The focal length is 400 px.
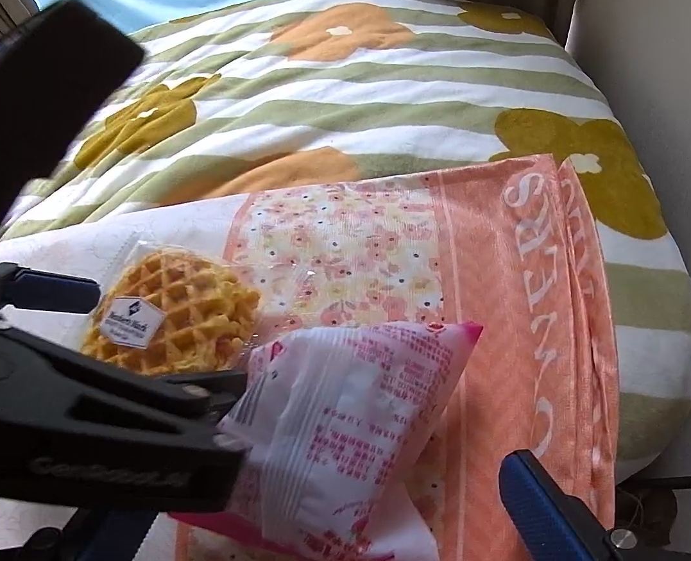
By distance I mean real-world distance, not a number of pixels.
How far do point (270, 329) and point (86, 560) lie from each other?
0.419ft

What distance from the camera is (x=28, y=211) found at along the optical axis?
1.754 feet

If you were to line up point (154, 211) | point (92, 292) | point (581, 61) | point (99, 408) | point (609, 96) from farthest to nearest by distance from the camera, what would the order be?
1. point (581, 61)
2. point (609, 96)
3. point (154, 211)
4. point (92, 292)
5. point (99, 408)

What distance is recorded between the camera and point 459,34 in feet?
2.23

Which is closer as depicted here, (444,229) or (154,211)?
(444,229)

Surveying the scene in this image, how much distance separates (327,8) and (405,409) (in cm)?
93.5

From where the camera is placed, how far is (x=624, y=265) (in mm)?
363

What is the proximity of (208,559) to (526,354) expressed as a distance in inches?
6.03

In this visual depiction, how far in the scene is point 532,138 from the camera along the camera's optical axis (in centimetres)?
48.4

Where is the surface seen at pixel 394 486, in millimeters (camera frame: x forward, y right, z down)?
(102, 15, 59)

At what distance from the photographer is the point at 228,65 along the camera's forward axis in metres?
0.67

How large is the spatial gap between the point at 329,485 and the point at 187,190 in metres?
0.47

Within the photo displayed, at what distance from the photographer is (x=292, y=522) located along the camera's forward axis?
0.309 ft

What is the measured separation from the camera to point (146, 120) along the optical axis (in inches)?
23.32

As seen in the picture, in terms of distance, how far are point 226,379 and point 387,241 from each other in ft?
0.38

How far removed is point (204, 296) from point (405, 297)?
8.8 cm

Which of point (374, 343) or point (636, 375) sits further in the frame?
point (636, 375)

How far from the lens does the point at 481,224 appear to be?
19.6cm

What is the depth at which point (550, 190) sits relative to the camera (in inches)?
6.88

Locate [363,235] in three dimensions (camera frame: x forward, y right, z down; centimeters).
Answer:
(19.9, 0.9, -2.3)

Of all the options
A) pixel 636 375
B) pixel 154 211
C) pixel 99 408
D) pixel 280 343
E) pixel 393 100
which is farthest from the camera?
pixel 393 100

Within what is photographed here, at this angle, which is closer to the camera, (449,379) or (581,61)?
(449,379)

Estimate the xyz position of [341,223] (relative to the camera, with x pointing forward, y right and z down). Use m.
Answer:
(0.204, -0.002, -0.030)
